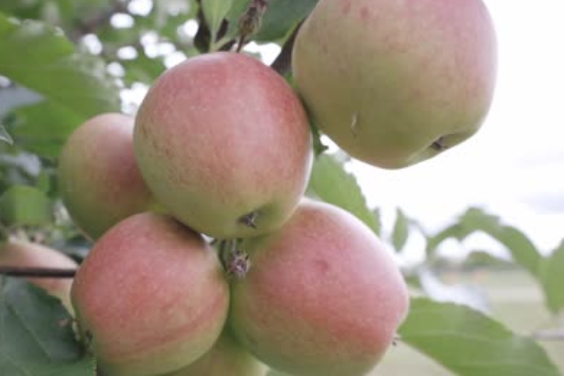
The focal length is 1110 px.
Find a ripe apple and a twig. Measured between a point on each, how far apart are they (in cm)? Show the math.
Ripe apple: at (224, 144), depth ≈ 40.3 cm
Twig: at (35, 271), depth ≈ 47.2 cm
Difference in the image plane ≈ 9.5 cm
Depth difference = 47.2 - 40.3 = 6.9 cm
Distance = √(difference in the image plane² + depth difference²) = √(9.5² + 6.9²) = 11.7 cm
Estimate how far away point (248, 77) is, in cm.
41.4
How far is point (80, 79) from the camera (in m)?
0.54
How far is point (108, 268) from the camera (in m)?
0.42
